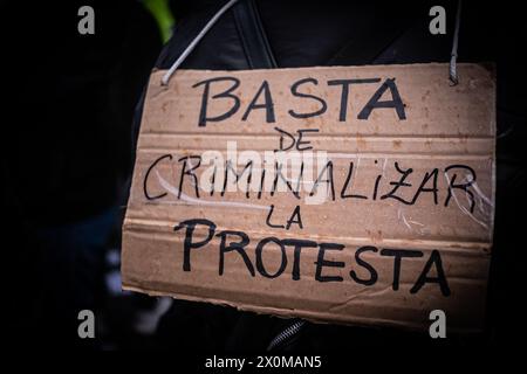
Along the camera's viewing axis, the brown cardboard is 0.456 m out.
The distance from the camera to point 205,44 is 0.548 m.
The scene depth at point 313,118 is 0.477 m.
